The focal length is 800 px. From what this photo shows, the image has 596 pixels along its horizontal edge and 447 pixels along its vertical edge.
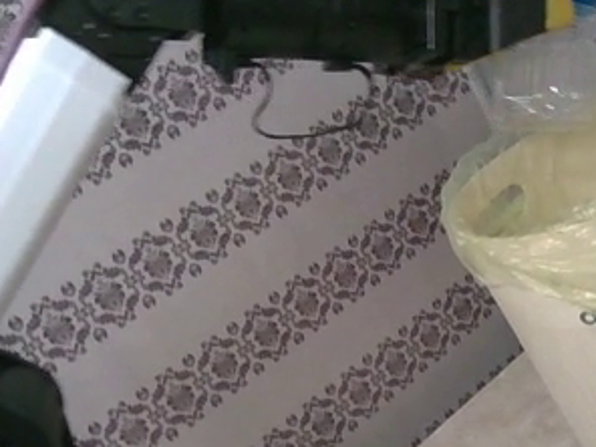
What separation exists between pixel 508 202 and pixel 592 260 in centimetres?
20.6

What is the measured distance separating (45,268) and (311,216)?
0.295 metres

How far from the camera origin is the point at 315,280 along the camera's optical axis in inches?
36.40

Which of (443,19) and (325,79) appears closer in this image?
(443,19)

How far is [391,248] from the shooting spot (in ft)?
3.177

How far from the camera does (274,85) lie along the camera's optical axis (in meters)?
0.905

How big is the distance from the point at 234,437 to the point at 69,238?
0.924ft

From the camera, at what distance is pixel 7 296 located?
0.419 m

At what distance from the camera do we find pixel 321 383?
92.7cm

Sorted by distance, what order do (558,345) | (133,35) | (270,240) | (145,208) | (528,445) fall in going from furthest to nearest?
(270,240) → (145,208) → (528,445) → (558,345) → (133,35)

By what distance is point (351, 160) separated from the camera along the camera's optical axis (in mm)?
945

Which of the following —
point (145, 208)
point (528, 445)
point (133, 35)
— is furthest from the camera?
point (145, 208)

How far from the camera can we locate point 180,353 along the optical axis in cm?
85.7

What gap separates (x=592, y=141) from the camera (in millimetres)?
686

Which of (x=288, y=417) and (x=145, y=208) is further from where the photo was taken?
(x=288, y=417)

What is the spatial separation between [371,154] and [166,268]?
282 mm

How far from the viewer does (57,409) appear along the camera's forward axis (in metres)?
0.466

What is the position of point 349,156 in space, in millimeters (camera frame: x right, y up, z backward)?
(62, 78, -944)

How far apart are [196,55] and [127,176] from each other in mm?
149

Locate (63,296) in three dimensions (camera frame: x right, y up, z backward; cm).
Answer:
(-23.2, -7.4, -80.7)

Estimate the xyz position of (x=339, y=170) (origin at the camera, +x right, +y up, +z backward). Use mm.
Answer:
(50, 61, -938)

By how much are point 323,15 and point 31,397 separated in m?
0.260
